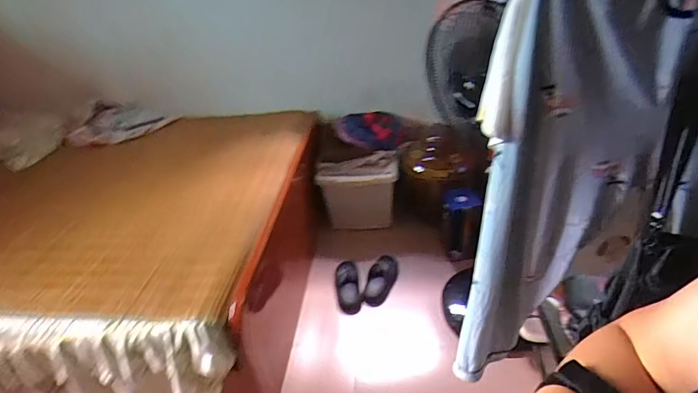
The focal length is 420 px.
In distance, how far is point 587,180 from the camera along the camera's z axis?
706 mm

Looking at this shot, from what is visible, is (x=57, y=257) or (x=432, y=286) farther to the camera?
(x=432, y=286)

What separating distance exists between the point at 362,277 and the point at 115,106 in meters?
1.613

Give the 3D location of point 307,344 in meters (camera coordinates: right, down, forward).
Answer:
(-0.175, 0.626, 1.793)

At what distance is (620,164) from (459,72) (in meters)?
0.842

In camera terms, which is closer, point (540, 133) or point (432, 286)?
point (540, 133)

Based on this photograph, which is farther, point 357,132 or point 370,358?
point 357,132

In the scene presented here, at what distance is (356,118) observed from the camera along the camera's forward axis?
2246 millimetres

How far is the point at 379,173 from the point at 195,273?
1.065m

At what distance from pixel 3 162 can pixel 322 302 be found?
1.776 m

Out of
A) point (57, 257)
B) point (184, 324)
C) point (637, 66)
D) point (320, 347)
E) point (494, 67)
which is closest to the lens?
point (637, 66)

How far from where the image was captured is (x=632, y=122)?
646mm

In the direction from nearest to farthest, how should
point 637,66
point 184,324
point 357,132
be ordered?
point 637,66, point 184,324, point 357,132

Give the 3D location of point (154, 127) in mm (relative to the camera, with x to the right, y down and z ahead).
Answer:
(-999, -356, 2176)

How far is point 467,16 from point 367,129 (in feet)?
3.904

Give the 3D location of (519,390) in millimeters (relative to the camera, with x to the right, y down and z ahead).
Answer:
(597, 682, 1486)

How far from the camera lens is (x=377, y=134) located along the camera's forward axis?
2.238 metres

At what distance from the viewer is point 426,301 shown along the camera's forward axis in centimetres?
196.6

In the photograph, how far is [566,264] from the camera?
2.589ft

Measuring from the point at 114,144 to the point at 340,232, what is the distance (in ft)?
4.243

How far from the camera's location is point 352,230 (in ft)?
7.610

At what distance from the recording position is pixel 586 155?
2.242ft

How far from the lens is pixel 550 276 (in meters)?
0.807
